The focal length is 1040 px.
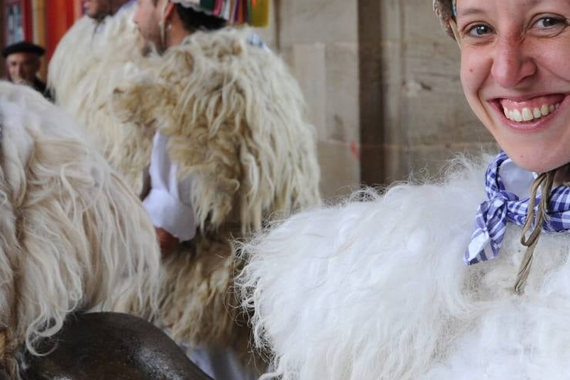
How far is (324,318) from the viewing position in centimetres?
149

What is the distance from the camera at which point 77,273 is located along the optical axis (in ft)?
7.24

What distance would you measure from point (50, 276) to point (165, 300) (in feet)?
3.33

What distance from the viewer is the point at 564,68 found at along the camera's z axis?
1373mm

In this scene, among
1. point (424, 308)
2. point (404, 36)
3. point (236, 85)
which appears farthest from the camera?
point (404, 36)

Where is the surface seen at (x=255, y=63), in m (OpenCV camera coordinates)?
(-0.09, -0.38, 3.11)

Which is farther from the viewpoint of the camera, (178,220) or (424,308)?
(178,220)

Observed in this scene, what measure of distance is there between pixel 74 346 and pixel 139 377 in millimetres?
162

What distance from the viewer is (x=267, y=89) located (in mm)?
3097

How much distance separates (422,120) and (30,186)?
2941 millimetres

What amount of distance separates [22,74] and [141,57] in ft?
10.9

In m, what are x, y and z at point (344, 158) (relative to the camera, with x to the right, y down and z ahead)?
(0.29, -0.15, 5.22)

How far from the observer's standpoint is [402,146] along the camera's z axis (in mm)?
4957

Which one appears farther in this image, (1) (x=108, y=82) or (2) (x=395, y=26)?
(2) (x=395, y=26)

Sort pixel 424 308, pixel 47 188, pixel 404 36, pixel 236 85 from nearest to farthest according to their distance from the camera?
pixel 424 308
pixel 47 188
pixel 236 85
pixel 404 36

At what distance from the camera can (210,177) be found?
118 inches

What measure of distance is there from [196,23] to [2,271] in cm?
141

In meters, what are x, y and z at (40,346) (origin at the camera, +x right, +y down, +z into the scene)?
(-0.50, 0.32, 2.12)

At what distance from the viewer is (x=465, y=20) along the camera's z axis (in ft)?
4.77

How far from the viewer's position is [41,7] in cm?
1116

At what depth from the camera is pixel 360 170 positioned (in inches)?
201

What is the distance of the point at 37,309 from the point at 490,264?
1.05 metres
